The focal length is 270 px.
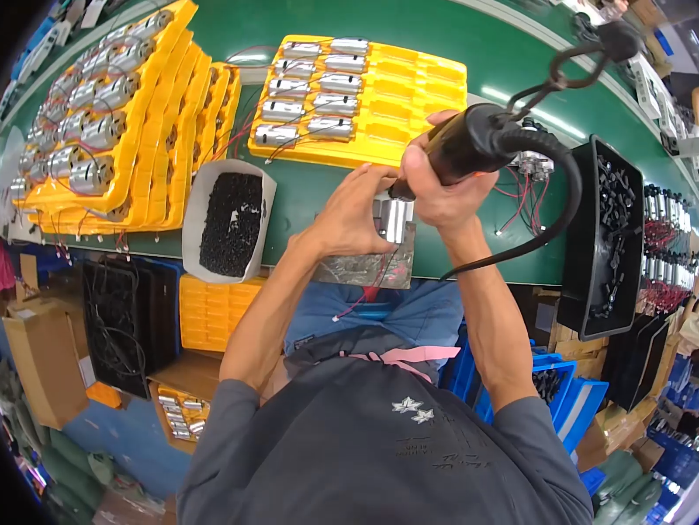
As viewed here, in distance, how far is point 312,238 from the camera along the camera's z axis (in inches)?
12.32

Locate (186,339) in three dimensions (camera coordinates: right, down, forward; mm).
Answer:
(-541, 248, 735)

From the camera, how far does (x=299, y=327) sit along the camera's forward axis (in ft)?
1.72

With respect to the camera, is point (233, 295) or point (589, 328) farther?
point (233, 295)

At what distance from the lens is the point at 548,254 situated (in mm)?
427

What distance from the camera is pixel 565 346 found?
72.7cm

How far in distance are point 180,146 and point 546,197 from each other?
23.45 inches

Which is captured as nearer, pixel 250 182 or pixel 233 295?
pixel 250 182

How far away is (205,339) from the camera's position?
76.9cm

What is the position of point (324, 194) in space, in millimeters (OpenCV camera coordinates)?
(-38, -100, 389)

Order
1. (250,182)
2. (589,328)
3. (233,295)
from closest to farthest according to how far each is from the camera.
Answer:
(250,182) < (589,328) < (233,295)

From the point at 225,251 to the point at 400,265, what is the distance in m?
0.26

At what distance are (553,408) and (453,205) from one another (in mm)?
878

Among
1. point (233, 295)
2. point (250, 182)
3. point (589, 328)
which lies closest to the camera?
point (250, 182)

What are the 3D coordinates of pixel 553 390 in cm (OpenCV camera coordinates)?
(65.1, 42.2, 60.7)

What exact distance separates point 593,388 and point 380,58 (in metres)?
1.46

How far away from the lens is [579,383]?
66.9 centimetres

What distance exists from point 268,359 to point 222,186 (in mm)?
249

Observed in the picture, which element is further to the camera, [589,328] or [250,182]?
[589,328]

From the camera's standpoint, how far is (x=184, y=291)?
725mm

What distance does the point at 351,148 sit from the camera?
1.164 feet

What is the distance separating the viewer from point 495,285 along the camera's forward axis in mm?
245

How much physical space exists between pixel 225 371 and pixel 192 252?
0.16 m
